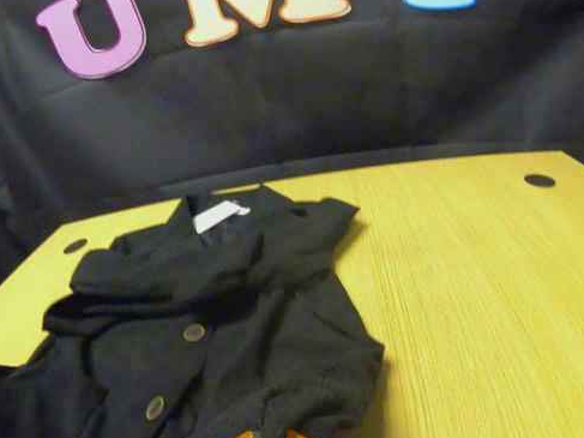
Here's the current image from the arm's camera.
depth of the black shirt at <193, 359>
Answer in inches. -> 12.1
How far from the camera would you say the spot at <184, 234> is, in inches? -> 22.3
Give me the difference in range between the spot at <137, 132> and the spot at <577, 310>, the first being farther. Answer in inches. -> 23.7
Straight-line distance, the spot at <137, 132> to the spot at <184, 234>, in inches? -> 18.4
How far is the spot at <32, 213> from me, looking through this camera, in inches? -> 39.3
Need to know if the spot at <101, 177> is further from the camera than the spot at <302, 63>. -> yes
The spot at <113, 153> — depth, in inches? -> 35.9
